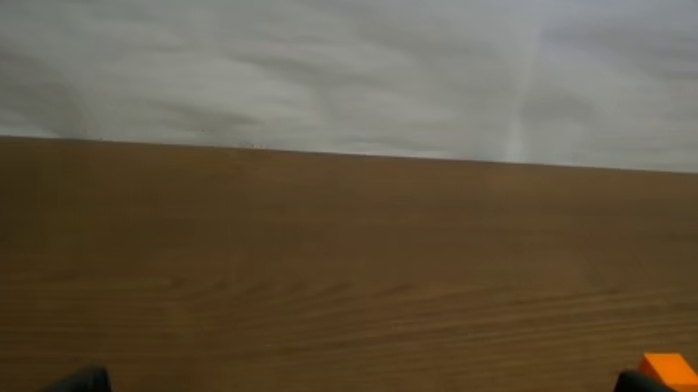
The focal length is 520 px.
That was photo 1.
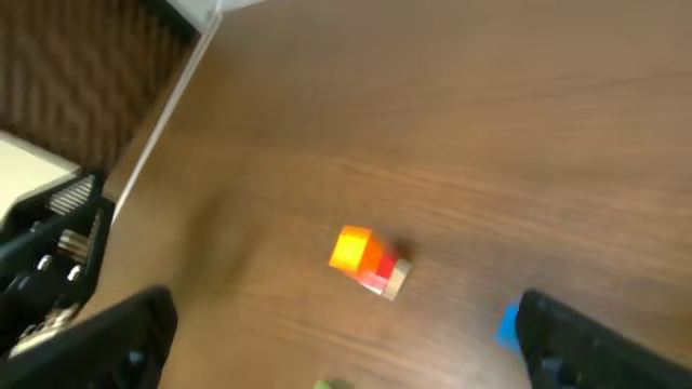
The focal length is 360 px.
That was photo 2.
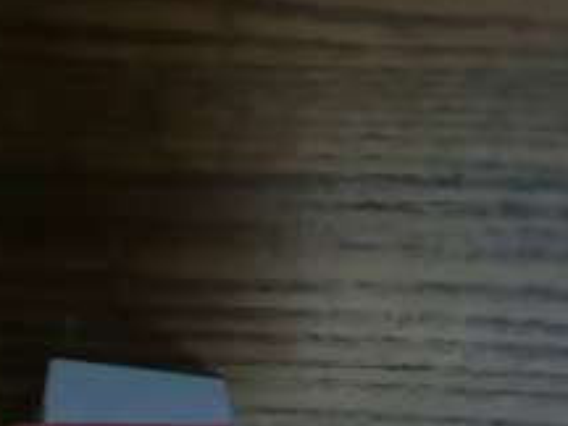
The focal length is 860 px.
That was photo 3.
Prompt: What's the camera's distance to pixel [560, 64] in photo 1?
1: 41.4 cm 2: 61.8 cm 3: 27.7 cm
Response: 2

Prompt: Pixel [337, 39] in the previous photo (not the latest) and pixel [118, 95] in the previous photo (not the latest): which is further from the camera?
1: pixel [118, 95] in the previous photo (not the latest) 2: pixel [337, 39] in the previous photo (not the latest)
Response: 1

